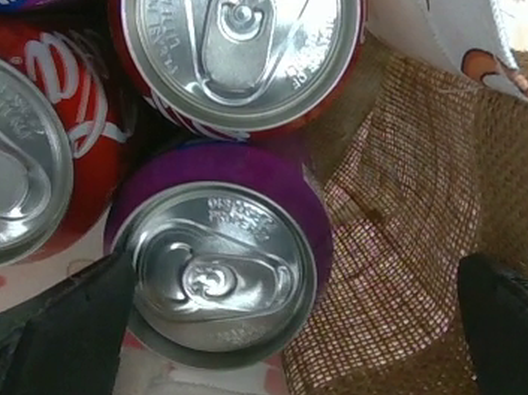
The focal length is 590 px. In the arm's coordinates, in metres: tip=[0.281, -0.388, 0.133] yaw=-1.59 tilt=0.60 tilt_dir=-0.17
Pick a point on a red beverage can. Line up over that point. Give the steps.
Red beverage can: pixel (235, 3)
Where the gripper would land: (295, 270)
Error right in the image ≈ -0.012 m
Error up in the image ≈ 0.065 m
Image right, in the arm's axes = (cos(yaw), sin(yaw)) = (cos(-1.59), sin(-1.59)) = (-0.019, -1.000)
Image up, in the arm's axes = (-sin(yaw), cos(yaw)) = (1.000, -0.019)
Move = error right × image right + error up × image up = -0.012 × (-0.019, -1.000) + 0.065 × (1.000, -0.019) = (0.065, 0.011) m
Target = tip + move = (0.281, -0.388) + (0.065, 0.011) = (0.346, -0.377) m
Length of the move = √(0.065² + 0.011²) = 0.066 m
Lined up before moving (within 0.02 m)? 0.066 ≥ 0.02, so no
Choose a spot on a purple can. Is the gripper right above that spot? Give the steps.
Purple can: pixel (219, 225)
Where the gripper would land: (295, 270)
Error right in the image ≈ -0.018 m
Error up in the image ≈ 0.018 m
Image right, in the arm's axes = (cos(yaw), sin(yaw)) = (cos(-1.59), sin(-1.59)) = (-0.019, -1.000)
Image up, in the arm's axes = (-sin(yaw), cos(yaw)) = (1.000, -0.019)
Move = error right × image right + error up × image up = -0.018 × (-0.019, -1.000) + 0.018 × (1.000, -0.019) = (0.018, 0.018) m
Target = tip + move = (0.281, -0.388) + (0.018, 0.018) = (0.299, -0.370) m
Length of the move = √(0.018² + 0.018²) = 0.025 m
Lined up (within 0.02 m)? 0.025 ≥ 0.02, so no
